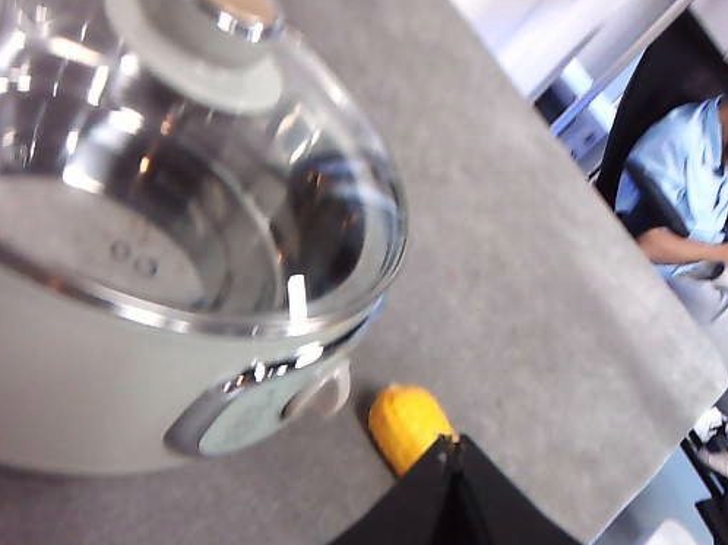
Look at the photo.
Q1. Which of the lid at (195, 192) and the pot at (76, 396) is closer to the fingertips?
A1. The pot

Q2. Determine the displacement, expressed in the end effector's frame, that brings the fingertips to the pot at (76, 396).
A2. 5.2 inches left, then 1.3 inches down, then 3.7 inches forward

